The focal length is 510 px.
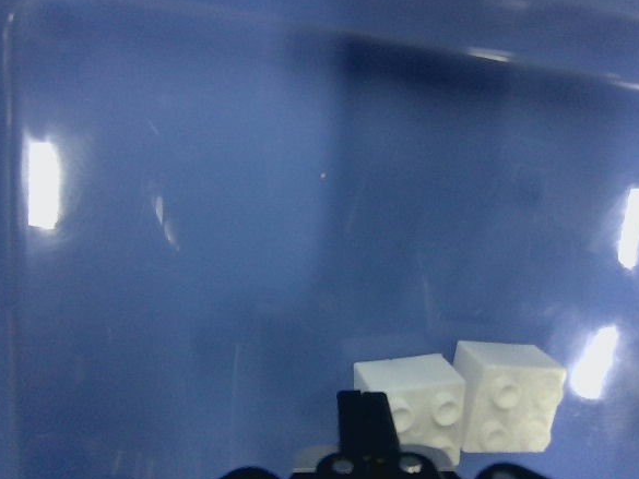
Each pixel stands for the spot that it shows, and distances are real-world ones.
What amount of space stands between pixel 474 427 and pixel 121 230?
12.7 cm

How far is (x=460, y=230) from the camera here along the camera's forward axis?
170 millimetres

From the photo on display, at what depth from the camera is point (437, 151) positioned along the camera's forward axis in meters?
0.162

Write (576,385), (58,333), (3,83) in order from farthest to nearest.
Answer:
1. (576,385)
2. (58,333)
3. (3,83)

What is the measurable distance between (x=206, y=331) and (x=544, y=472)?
149 mm

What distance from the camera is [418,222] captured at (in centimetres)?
16.6

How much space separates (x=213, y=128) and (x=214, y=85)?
0.012m

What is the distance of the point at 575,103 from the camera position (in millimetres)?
168

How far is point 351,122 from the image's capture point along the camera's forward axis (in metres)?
0.154

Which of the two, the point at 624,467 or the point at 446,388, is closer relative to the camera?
the point at 446,388

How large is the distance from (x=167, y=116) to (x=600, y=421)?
199mm

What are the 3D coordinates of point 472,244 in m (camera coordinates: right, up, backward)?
(0.052, -0.002, -0.172)

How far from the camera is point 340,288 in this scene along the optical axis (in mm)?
165

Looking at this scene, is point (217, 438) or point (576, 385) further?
point (576, 385)

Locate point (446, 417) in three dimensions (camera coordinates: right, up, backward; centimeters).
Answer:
(4.0, -5.6, -16.0)

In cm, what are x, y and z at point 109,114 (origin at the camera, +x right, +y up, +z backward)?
(-5.7, 3.4, -13.8)

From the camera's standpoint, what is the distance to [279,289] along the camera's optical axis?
0.160 m

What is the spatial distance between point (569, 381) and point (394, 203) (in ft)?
0.340

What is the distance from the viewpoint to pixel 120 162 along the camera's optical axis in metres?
0.142

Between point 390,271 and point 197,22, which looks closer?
point 197,22

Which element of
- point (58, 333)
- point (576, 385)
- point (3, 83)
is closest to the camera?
point (3, 83)

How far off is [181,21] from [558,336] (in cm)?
16.7

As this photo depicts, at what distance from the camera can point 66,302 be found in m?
0.147
